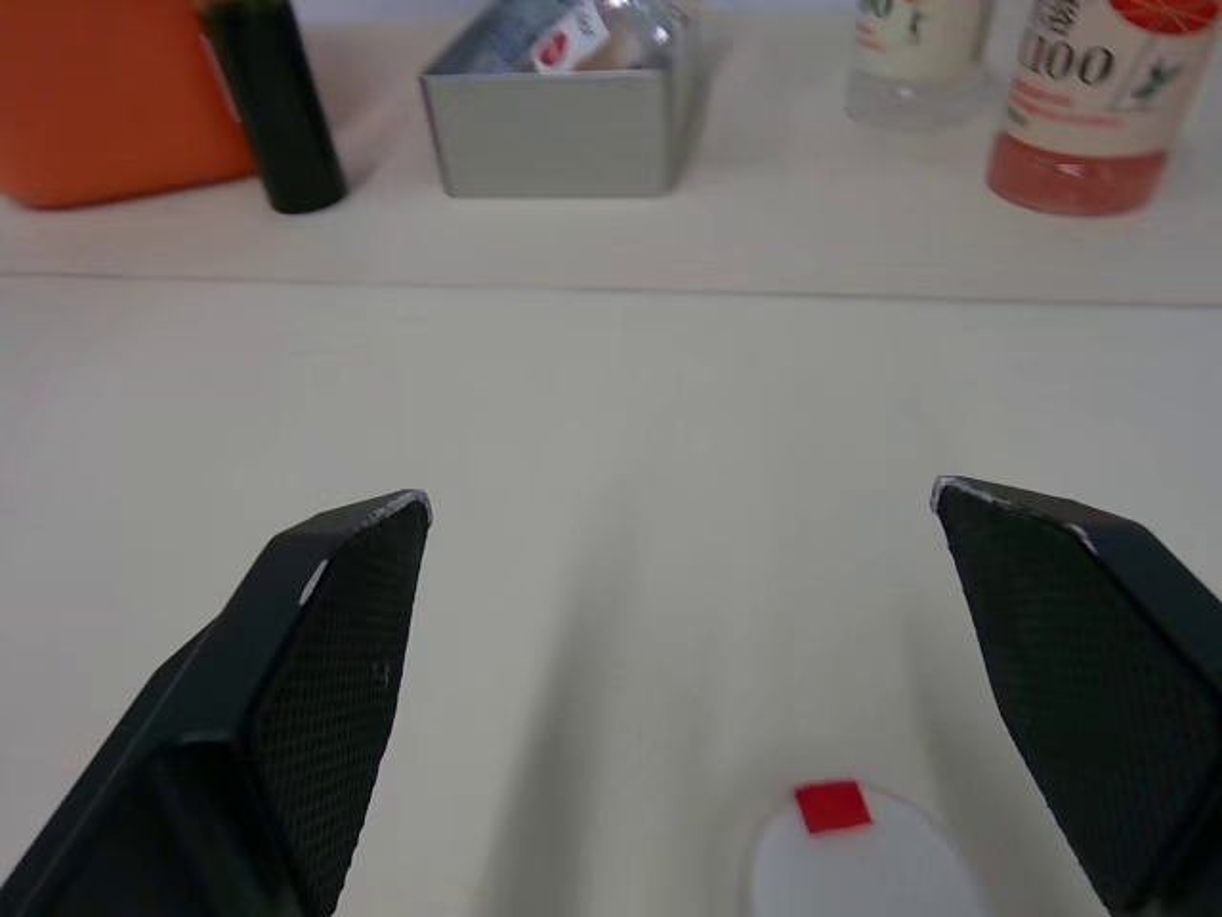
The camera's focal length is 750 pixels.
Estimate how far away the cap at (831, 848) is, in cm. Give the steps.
Physical size ≈ 3.2 cm
Edges: (757, 848), (957, 848)
Size in pixels = 957 - 757 = 200 px
Depth = focal length · physical size / size in pixels = 750 · 3.2 / 200 = 12.0 cm
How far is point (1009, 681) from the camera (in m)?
0.09
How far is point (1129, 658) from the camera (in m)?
0.07
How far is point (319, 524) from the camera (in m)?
0.08
